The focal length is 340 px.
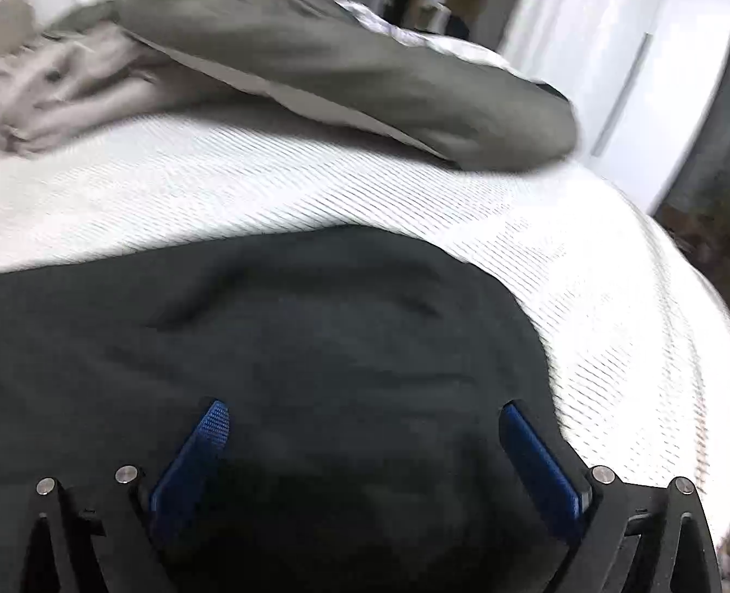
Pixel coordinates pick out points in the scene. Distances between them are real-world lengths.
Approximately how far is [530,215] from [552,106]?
0.28 meters

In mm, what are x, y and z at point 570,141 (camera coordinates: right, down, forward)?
(363, -276, 454)

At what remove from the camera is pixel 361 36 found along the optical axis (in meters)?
0.29

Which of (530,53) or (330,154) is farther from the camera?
(530,53)

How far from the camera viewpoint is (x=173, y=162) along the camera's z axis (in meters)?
0.28

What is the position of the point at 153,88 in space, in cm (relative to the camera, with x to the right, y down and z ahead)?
(-34.4, -34.4, 37.8)

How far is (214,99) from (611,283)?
62.3 cm

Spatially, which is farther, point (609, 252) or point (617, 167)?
point (617, 167)

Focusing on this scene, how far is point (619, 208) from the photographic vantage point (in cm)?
46.4

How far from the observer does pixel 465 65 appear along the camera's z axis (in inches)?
13.06

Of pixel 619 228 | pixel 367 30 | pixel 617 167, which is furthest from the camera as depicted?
pixel 617 167

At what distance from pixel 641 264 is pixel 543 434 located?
0.44 meters

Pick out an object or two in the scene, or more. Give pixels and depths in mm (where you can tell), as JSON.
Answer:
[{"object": "pants", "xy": [294, 328]}, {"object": "cover", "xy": [594, 290], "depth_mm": 277}, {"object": "grey-brown pillow", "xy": [349, 62], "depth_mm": 301}]

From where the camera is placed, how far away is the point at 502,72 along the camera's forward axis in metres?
0.38

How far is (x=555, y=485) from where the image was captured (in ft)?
0.21

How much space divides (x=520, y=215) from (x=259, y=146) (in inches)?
12.03

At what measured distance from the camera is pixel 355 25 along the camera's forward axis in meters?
0.29

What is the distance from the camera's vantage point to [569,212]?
390 mm
